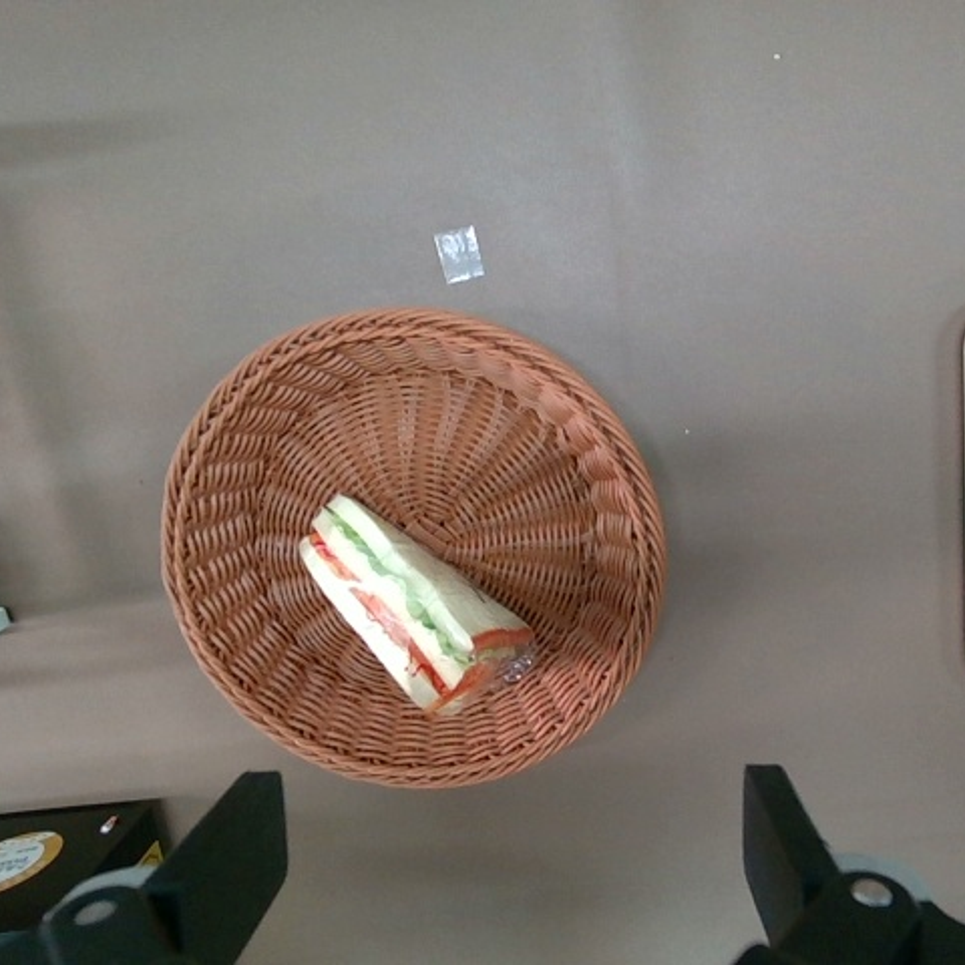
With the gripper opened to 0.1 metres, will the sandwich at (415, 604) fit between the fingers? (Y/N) Y
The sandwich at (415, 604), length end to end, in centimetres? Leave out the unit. 14
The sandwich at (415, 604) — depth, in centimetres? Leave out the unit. 42
